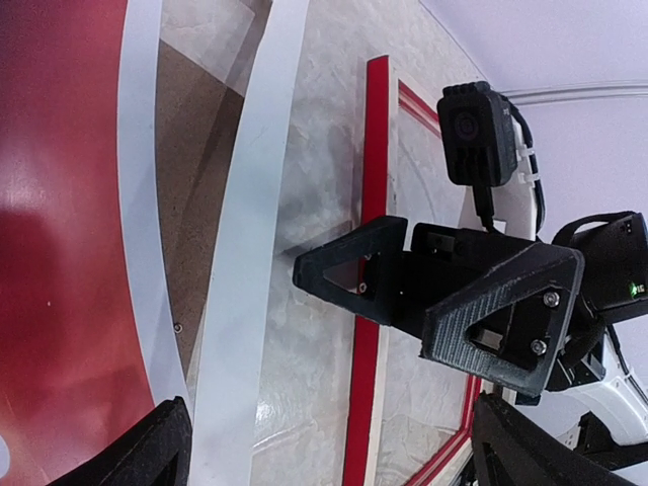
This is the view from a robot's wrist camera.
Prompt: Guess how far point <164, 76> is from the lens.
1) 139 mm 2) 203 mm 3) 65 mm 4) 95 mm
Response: 1

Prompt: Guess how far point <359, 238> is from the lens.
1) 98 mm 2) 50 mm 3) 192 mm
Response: 3

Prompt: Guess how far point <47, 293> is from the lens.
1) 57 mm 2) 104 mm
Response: 2

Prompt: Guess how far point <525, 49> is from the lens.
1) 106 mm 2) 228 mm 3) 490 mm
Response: 3

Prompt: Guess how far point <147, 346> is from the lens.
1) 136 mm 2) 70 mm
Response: 1

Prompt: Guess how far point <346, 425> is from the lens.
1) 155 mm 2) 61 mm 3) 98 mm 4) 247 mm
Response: 4

